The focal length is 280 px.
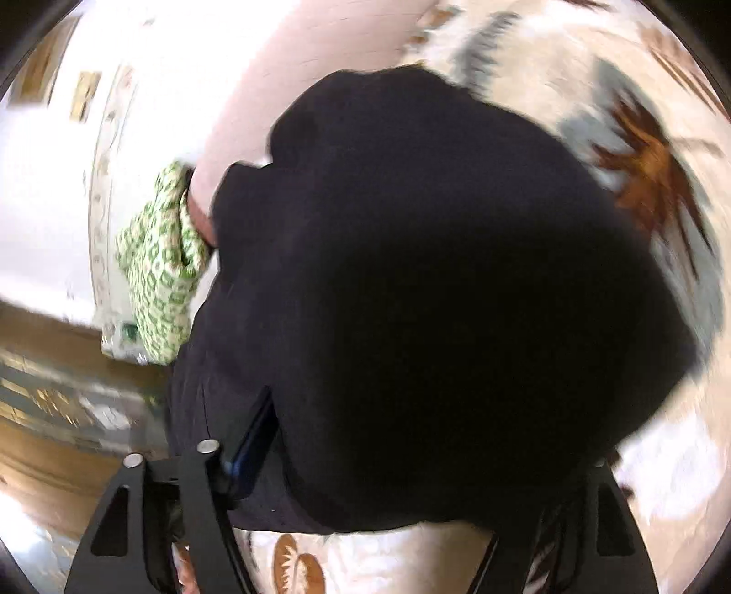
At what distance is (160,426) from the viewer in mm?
943

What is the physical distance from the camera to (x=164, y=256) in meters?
0.471

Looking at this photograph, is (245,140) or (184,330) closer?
(245,140)

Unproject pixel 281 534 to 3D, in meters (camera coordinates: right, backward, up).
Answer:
(-0.091, -0.241, -0.252)

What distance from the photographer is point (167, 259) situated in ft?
1.546

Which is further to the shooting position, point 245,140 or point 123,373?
point 123,373

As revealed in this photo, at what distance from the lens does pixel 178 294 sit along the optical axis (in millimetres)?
525

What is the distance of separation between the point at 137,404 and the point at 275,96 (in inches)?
50.21

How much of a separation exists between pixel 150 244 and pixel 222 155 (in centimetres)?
26.0

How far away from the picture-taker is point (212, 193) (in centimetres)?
47.3

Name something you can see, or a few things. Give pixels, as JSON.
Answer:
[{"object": "wooden floor", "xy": [55, 411]}]

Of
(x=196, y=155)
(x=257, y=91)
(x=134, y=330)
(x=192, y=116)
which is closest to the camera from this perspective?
(x=257, y=91)

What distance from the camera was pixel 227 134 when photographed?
40.3cm

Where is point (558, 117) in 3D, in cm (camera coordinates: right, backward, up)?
(12.2, -10.8, 12.2)

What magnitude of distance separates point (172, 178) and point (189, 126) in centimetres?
16.0

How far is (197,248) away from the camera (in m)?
0.526

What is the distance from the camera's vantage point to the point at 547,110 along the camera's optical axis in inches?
4.47

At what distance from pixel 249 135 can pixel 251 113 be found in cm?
4.3
